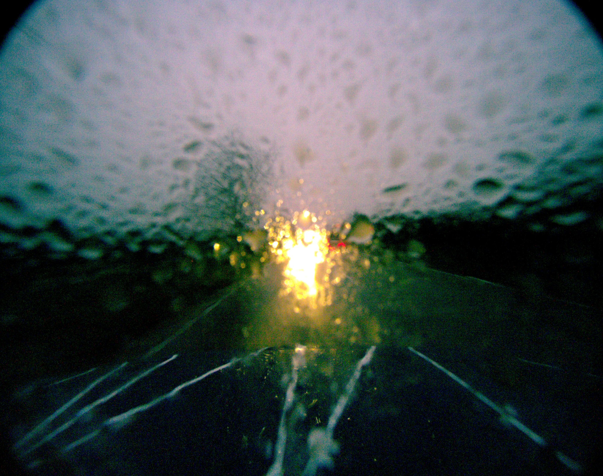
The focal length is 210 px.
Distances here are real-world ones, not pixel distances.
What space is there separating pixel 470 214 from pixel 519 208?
104 inches

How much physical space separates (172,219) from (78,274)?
12.2 meters

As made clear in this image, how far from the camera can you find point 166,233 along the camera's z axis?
43.4ft

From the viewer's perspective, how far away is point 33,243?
594 inches

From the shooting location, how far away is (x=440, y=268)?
10.7m

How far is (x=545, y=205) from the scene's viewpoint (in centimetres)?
885

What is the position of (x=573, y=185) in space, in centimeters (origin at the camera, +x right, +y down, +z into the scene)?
(1116, -224, 872)

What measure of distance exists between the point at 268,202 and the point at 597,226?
28.0 meters

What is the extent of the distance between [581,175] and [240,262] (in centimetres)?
1879

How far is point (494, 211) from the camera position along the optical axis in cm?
1231

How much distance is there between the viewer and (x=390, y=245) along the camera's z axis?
76.0ft

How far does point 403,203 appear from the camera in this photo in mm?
2377

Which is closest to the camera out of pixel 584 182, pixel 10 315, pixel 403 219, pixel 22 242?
pixel 10 315

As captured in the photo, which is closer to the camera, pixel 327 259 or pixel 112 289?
pixel 112 289

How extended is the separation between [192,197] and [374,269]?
42.8ft

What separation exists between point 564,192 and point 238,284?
1418cm

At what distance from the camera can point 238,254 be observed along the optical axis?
1677 cm

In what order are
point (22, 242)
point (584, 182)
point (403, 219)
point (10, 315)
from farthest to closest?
1. point (403, 219)
2. point (22, 242)
3. point (584, 182)
4. point (10, 315)

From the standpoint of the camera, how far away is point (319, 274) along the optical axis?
9.70 meters

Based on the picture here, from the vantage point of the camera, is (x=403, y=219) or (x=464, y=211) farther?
(x=403, y=219)

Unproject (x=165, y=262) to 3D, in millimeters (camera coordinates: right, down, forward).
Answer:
(-6110, 969, 9422)

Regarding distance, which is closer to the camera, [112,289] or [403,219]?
[112,289]

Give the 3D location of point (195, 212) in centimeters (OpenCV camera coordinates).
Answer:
(-713, -186, 1412)
